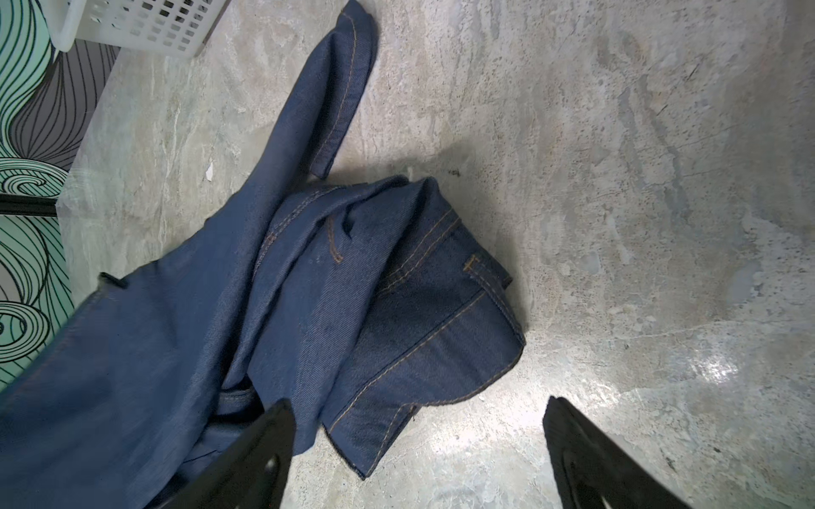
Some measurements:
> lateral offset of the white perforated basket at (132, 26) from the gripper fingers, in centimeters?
left 27.6 centimeters
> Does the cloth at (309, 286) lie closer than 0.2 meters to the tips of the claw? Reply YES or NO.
YES
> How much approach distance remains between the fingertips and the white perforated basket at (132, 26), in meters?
0.276 meters
